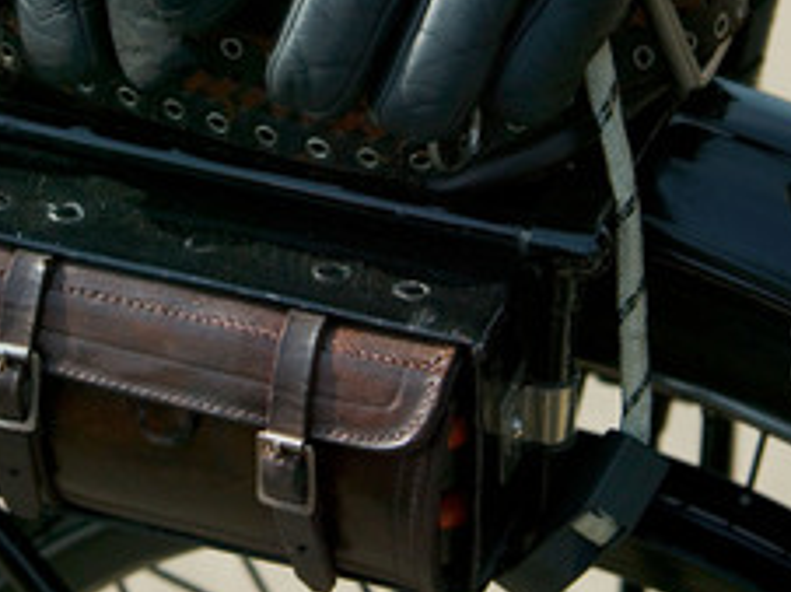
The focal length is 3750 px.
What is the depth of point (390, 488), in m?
1.21
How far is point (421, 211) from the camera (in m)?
1.25
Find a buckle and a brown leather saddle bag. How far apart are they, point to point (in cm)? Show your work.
Buckle: pixel (12, 387), depth ≈ 124.6 cm
Brown leather saddle bag: pixel (187, 408), depth ≈ 122.7 cm
Difference in the image plane ≈ 5.9 cm
Depth difference = 124.6 - 122.7 = 1.9 cm
Straight-line distance = √(difference in the image plane² + depth difference²) = √(5.9² + 1.9²) = 6.2 cm
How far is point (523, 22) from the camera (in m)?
1.20
